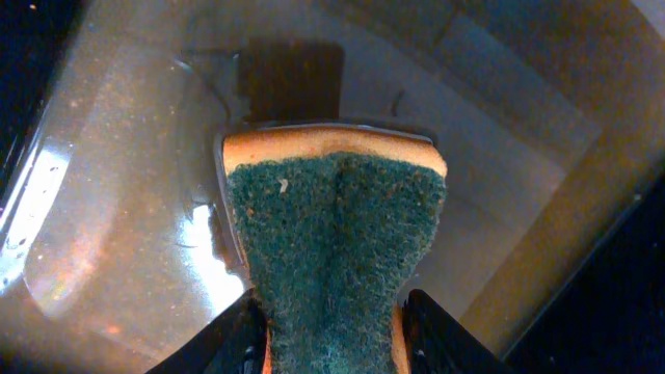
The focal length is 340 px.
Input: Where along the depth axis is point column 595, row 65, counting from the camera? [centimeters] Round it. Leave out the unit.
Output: 10
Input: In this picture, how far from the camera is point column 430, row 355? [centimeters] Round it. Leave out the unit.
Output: 7
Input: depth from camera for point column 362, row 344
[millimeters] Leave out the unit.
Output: 85
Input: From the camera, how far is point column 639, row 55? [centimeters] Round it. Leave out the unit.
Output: 10
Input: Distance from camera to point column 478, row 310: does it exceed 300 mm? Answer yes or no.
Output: No
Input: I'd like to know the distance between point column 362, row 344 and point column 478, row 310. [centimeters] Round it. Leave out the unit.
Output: 6
